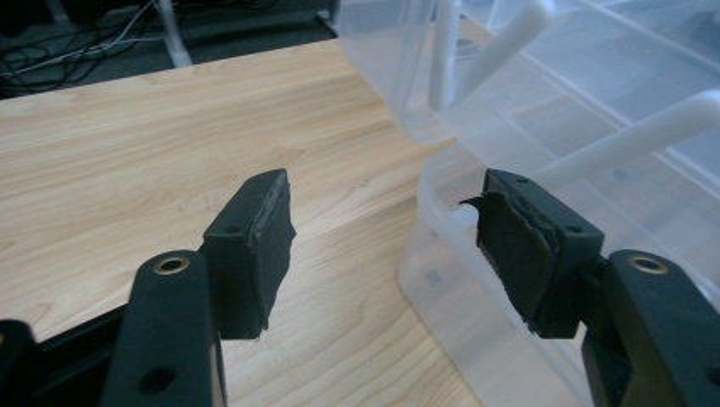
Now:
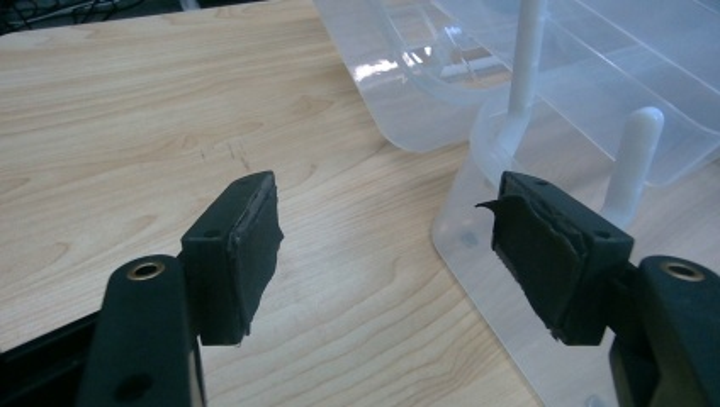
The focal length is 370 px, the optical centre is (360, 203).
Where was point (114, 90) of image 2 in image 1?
[97, 151]
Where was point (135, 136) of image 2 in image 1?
[116, 194]
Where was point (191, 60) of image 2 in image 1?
[170, 117]
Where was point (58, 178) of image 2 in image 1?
[41, 240]
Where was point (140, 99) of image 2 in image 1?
[121, 158]
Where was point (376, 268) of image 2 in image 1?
[344, 311]
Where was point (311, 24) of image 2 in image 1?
[284, 76]
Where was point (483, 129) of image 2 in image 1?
[426, 184]
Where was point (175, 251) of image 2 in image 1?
hidden
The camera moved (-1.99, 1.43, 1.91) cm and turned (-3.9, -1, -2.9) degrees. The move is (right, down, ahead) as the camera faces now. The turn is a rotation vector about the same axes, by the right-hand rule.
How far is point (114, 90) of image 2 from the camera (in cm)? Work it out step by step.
In image 1: (97, 151)
Lens distortion: small
With the camera's turn undone = (97, 151) rotated by (3.9, 1, 2.9) degrees = (107, 113)
Disparity in y = 113 − 90 = 23 px
Pixels from centre = 113 − 203 = -90 px
Depth = (focal length × move down − pixels from centre × move ahead) ÷ disparity = (370 × 1.43 − (-90) × 1.91) ÷ 23 = (529.1 − (-171.9)) ÷ 23 = 701 ÷ 23 = 30.5 cm
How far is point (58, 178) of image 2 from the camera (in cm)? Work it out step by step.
In image 1: (41, 240)
Lens distortion: small
With the camera's turn undone = (41, 240) rotated by (3.9, 1, 2.9) degrees = (52, 199)
Disparity in y = 199 − 178 = 21 px
Pixels from centre = 199 − 203 = -4 px
Depth = (focal length × move down − pixels from centre × move ahead) ÷ disparity = (370 × 1.43 − (-4) × 1.91) ÷ 21 = (529.1 − (-7.64)) ÷ 21 = 536.74 ÷ 21 = 25.6 cm
